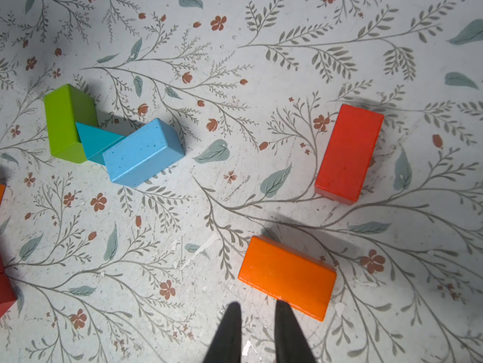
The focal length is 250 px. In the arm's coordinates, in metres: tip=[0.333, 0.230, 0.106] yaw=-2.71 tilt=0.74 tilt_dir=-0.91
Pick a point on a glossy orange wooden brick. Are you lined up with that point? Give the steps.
Glossy orange wooden brick: pixel (286, 277)
Going straight down, the gripper lands at: (282, 288)
Gap right in the picture ≈ 0.003 m
Gap up in the picture ≈ 0.006 m
Picture right, in the arm's axes = (cos(yaw), sin(yaw)) = (cos(-2.71), sin(-2.71)) = (-0.908, -0.418)
Picture up, in the arm's axes = (-sin(yaw), cos(yaw)) = (0.418, -0.908)
Move = gap right × picture right + gap up × picture up = 0.003 × (-0.908, -0.418) + 0.006 × (0.418, -0.908) = (0.000, -0.007) m
Target = tip + move = (0.333, 0.230) + (0.000, -0.007) = (0.333, 0.223) m
Distance to move = √(0.000² + (-0.007)²) = 0.007 m
Lined up (within 0.02 m)? 0.007 < 0.02, so yes
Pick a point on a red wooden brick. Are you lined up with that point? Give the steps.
Red wooden brick: pixel (349, 153)
Going straight down, the gripper lands at: (282, 288)
Gap right in the picture ≈ 0.047 m
Gap up in the picture ≈ 0.082 m
Picture right, in the arm's axes = (cos(yaw), sin(yaw)) = (cos(-2.71), sin(-2.71)) = (-0.908, -0.418)
Picture up, in the arm's axes = (-sin(yaw), cos(yaw)) = (0.418, -0.908)
Move = gap right × picture right + gap up × picture up = 0.047 × (-0.908, -0.418) + 0.082 × (0.418, -0.908) = (-0.008, -0.094) m
Target = tip + move = (0.333, 0.230) + (-0.008, -0.094) = (0.325, 0.136) m
Distance to move = √((-0.008)² + (-0.094)²) = 0.094 m
Lined up (within 0.02 m)? 0.094 ≥ 0.02, so no
